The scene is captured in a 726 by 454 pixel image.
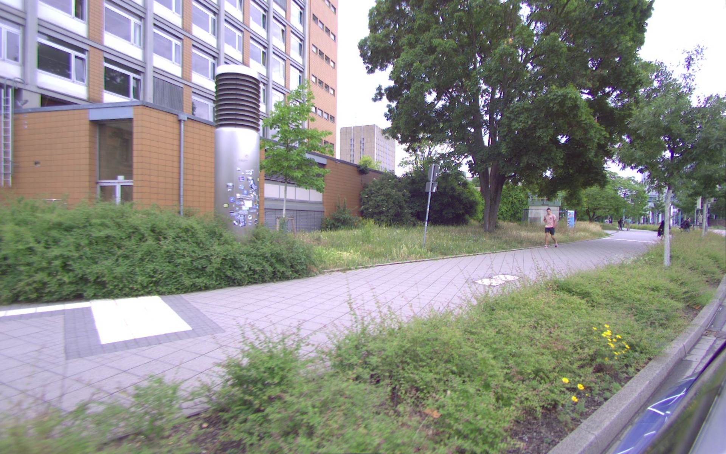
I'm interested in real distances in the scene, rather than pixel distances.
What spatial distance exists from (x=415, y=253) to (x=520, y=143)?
972 centimetres

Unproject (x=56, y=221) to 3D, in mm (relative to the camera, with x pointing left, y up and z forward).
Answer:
(4897, 22, 6104)

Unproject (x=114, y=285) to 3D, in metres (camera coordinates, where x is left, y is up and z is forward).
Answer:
(3.81, -0.95, 5.88)

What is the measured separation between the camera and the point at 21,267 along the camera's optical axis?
5.40 m

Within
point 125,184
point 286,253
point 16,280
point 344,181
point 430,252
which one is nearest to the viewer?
point 16,280

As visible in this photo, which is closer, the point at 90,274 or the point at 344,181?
the point at 90,274

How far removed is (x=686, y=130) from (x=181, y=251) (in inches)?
411

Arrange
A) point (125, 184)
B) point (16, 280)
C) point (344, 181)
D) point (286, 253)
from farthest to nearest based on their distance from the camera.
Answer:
point (344, 181) > point (125, 184) > point (286, 253) > point (16, 280)

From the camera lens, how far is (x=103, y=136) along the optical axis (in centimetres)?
1438

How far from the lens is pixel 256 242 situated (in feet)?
25.7

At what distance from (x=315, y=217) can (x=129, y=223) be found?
16448 mm

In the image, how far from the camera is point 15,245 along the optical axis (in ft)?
18.1

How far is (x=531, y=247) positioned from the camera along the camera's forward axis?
16163 mm

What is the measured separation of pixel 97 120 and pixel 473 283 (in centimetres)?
1435

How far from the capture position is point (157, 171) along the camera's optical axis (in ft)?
44.7

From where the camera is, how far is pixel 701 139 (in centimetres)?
785

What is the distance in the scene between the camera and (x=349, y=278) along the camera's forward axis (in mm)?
7949

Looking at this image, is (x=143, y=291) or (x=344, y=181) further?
(x=344, y=181)

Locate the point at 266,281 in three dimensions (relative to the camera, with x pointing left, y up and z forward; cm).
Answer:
(182, -112, 740)

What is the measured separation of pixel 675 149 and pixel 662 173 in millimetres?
684

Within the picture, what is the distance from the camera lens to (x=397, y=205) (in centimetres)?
2759

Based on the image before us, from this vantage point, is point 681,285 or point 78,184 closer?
point 681,285

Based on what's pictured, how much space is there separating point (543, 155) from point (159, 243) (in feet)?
54.9
